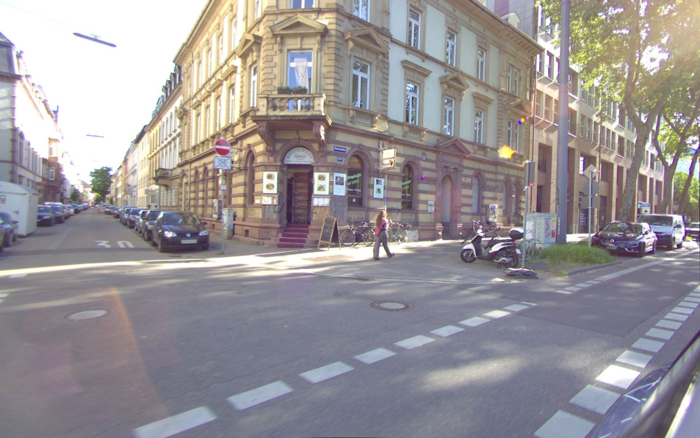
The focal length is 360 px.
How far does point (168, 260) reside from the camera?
10.5 metres

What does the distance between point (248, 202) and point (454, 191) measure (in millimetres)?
11556

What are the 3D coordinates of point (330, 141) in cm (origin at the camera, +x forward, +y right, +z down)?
(1494, -62, -290)

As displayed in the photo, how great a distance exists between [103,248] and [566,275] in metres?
15.3

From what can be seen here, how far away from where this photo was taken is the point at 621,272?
1035 centimetres

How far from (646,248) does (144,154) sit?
184ft

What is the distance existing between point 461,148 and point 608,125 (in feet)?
86.9

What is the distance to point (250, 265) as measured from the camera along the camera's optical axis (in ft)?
33.0

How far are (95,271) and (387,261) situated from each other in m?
7.59

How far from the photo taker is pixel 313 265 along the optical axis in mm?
10318

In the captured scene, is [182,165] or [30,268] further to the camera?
[182,165]

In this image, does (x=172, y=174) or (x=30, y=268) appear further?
(x=172, y=174)

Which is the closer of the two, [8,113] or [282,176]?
[282,176]

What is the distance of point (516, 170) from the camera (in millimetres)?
24921

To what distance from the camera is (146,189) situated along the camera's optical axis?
151 feet

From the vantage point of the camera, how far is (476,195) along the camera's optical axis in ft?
74.7

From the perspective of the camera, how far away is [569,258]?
12.7 meters

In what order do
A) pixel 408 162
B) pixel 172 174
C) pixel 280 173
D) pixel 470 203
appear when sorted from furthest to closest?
1. pixel 172 174
2. pixel 470 203
3. pixel 408 162
4. pixel 280 173

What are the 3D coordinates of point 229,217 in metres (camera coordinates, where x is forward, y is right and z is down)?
(18.17, -5.80, 0.15)

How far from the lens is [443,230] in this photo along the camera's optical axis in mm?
19702

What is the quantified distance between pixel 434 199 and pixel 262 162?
9339 mm

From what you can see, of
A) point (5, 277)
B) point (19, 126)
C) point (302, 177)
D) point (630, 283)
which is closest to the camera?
point (5, 277)

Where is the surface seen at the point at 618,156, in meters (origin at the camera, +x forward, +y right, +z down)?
(39.11, 29.49, -6.12)
